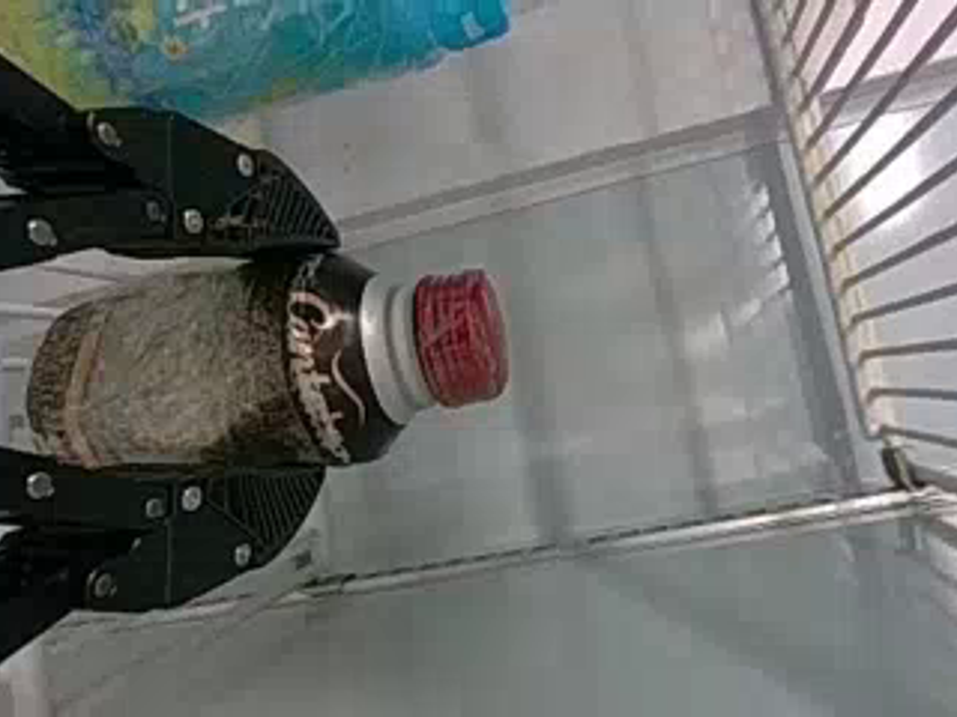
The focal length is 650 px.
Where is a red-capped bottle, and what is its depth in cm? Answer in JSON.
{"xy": [444, 339], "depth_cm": 18.0}
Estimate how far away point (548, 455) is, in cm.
33.4
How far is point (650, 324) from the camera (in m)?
0.331
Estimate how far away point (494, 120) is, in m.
0.339
